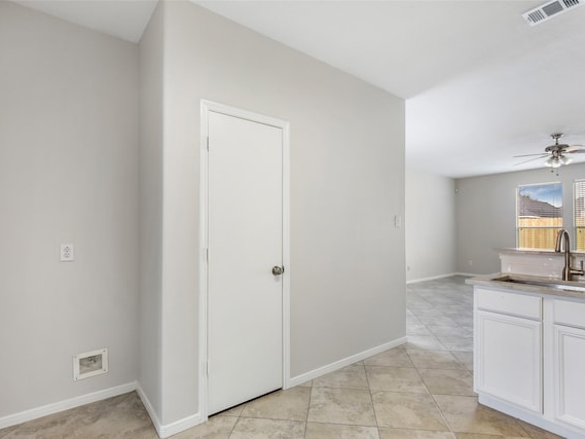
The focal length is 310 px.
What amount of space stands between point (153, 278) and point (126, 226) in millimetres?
602

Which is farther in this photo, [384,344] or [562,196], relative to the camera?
[562,196]

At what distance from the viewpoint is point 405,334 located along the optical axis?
3507 mm

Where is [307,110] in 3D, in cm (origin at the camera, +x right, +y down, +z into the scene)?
(13, -92, 265)

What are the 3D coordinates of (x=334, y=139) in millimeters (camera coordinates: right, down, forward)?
(382, -728, 2840)

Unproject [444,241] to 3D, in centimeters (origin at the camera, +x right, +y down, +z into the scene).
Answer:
(414, 59, 854)

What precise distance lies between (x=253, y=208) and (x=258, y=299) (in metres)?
0.68

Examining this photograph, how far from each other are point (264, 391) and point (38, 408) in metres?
1.51

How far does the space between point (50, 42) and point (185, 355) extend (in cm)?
232

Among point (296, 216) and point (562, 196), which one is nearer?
point (296, 216)

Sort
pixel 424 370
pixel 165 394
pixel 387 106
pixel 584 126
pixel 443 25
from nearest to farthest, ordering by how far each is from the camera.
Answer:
pixel 165 394 < pixel 443 25 < pixel 424 370 < pixel 387 106 < pixel 584 126

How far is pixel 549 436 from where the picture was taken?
191 centimetres

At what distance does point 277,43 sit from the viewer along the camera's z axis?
8.09 feet

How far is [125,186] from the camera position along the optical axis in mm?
2419

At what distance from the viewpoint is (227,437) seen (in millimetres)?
1885

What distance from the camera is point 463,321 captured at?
4313mm

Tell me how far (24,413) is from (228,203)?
1.91 m

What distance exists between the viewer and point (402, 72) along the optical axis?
2.96 meters

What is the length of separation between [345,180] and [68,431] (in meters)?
2.72

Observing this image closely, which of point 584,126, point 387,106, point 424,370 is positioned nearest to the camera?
point 424,370

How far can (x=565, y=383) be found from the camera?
1.86m

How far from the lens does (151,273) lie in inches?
83.3

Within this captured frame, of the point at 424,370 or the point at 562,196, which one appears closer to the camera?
the point at 424,370
